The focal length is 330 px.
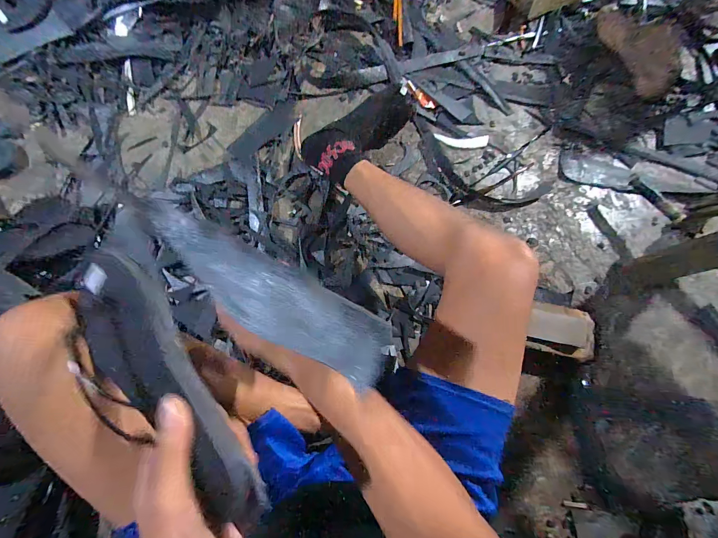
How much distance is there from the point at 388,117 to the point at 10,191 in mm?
724

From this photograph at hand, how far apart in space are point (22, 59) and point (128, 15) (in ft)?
0.738

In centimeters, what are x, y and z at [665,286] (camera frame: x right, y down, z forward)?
(57.7, 3.2, 61.2)

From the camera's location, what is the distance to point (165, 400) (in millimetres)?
223

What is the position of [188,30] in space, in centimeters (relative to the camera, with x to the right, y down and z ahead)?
(-34.1, -47.8, 65.0)

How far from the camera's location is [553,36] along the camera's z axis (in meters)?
0.704

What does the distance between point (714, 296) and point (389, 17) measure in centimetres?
83.1

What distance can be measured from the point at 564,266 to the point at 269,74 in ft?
2.304

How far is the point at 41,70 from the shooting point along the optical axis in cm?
63.1

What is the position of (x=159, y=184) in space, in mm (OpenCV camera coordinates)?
(-369, -157, 603)

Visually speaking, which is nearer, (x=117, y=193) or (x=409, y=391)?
(x=409, y=391)

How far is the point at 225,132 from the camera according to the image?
25.07 inches

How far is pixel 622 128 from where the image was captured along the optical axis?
702 mm

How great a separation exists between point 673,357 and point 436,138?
0.613m

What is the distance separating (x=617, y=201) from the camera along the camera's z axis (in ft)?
2.142

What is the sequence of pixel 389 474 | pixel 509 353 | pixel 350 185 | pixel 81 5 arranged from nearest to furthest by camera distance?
1. pixel 389 474
2. pixel 509 353
3. pixel 350 185
4. pixel 81 5

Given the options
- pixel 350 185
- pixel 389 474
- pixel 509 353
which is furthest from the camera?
pixel 350 185

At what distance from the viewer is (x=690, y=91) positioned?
68.5cm

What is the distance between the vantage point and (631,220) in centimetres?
64.7

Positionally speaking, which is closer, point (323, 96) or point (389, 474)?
point (389, 474)

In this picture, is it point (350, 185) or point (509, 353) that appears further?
point (350, 185)

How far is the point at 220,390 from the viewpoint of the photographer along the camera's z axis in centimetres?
38.1

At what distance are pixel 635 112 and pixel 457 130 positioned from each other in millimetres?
407
